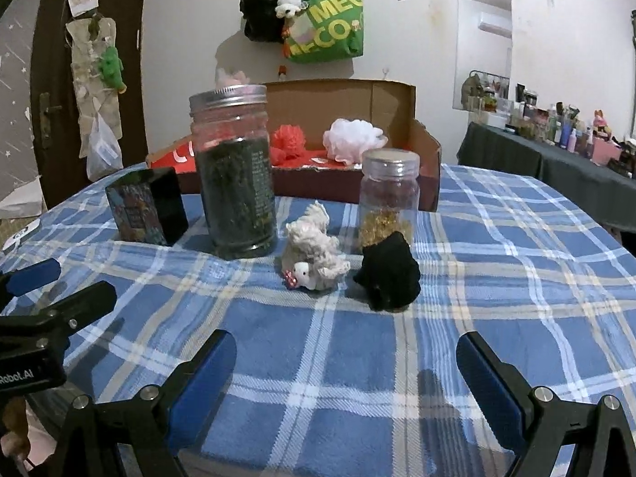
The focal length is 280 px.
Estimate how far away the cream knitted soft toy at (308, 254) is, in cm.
18.1
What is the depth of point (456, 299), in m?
0.176
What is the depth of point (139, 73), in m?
1.077
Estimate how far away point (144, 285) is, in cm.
17.6
